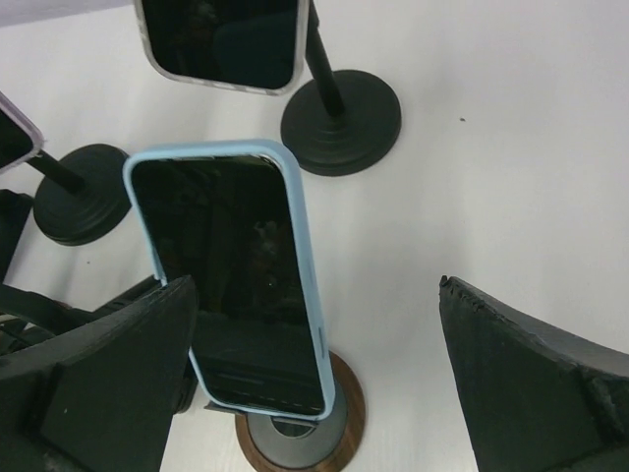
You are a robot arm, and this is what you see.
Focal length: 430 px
Distance between the spot at pixel x=391, y=442 and the spot at pixel x=589, y=72 please
Give it in cm.
34.3
How far from the camera would you say the spot at pixel x=304, y=270 is? Give it in cm.
17.6
I'd like the distance from the camera to the spot at pixel x=626, y=55. Give it in cm.
35.7
Measure the spot at pixel x=362, y=207 to the spot at pixel x=525, y=183, straight line. Give it in cm.
13.0
